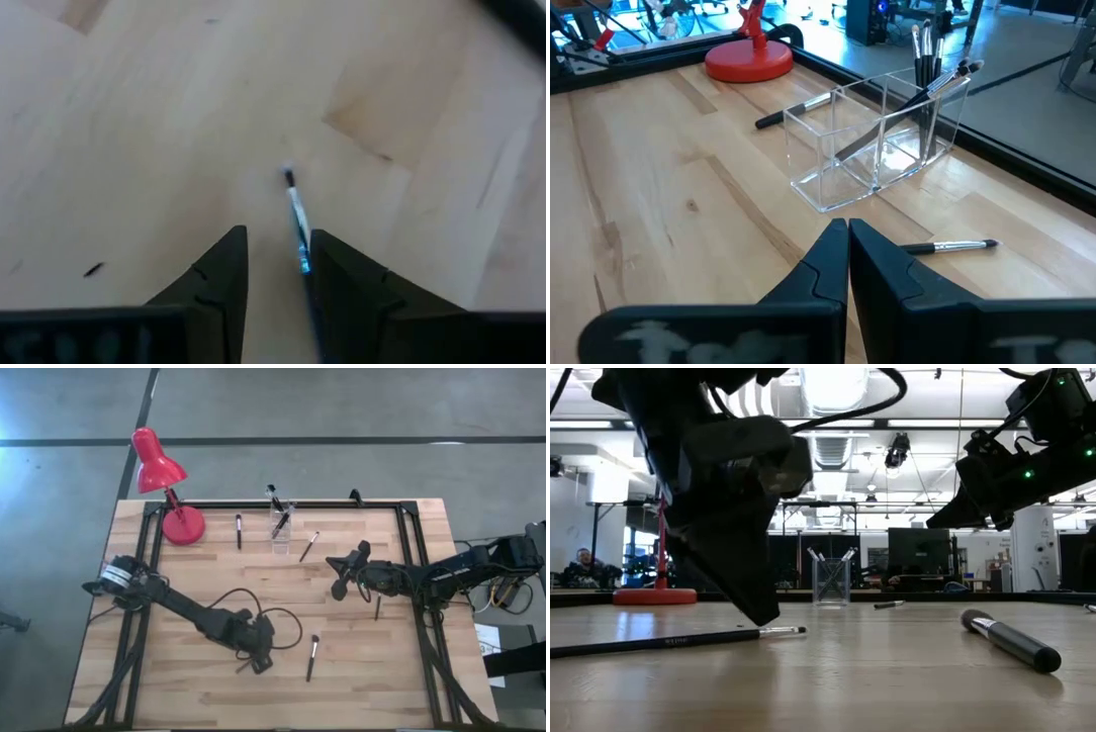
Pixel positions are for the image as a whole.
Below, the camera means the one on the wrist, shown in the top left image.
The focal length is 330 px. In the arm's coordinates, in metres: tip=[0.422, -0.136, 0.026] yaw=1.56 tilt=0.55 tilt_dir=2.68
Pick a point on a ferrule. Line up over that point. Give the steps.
Ferrule: pixel (298, 216)
Where the gripper would land: (274, 241)
Error right in the picture ≈ 0.009 m
Error up in the picture ≈ 0.009 m
Picture right, in the arm's axes = (cos(yaw), sin(yaw)) = (cos(1.56), sin(1.56)) = (0.011, 1.000)
Picture up, in the arm's axes = (-sin(yaw), cos(yaw)) = (-1.000, 0.011)
Move = error right · picture right + error up · picture up = 0.009 · (0.011, 1.000) + 0.009 · (-1.000, 0.011) = (-0.009, 0.009) m
Target = tip + move = (0.422, -0.136) + (-0.009, 0.009) = (0.413, -0.127) m
Distance to move = √((-0.009)² + 0.009²) = 0.013 m
Already lined up (within 0.02 m)? 0.013 < 0.02, so yes
